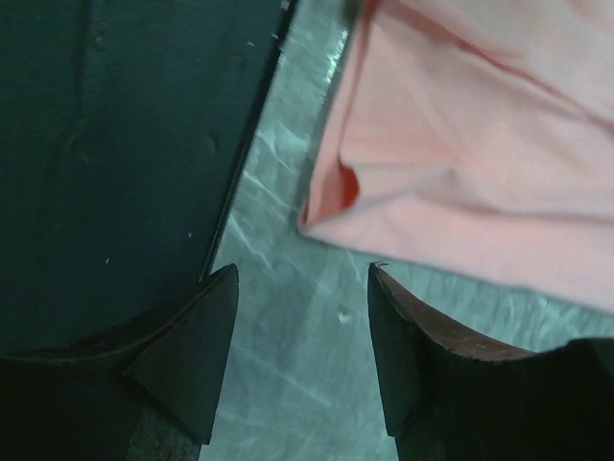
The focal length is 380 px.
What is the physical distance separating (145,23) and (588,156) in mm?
225

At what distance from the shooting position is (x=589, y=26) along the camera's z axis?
18.3cm

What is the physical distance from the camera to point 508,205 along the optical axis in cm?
20.1

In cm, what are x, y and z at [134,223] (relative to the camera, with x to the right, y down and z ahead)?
(-7.7, -0.2, 16.1)

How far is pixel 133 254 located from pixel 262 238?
5.6 cm

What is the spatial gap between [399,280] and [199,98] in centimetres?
13.1

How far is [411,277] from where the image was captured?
0.200 metres

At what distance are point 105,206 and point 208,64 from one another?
7.2 cm

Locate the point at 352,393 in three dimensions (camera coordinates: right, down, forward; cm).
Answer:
(2.2, 9.3, 21.3)

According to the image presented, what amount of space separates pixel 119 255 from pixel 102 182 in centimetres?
3.2

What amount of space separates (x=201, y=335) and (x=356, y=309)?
0.109 meters

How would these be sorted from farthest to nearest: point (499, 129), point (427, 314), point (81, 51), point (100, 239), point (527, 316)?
point (527, 316) > point (499, 129) > point (100, 239) > point (81, 51) > point (427, 314)

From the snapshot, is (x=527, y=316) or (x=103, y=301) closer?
(x=103, y=301)

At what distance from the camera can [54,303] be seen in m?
0.161

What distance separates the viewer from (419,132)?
17.9cm

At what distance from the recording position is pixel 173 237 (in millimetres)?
166

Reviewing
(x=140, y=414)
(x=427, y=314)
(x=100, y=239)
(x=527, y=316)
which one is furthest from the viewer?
(x=527, y=316)

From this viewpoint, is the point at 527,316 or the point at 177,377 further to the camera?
the point at 527,316

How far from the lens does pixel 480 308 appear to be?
21.6 centimetres

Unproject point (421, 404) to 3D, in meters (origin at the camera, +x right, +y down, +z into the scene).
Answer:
(0.021, 0.035, 0.074)

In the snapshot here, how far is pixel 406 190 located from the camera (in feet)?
0.610

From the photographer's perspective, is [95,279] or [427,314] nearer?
[427,314]

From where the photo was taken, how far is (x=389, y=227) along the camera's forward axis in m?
0.189
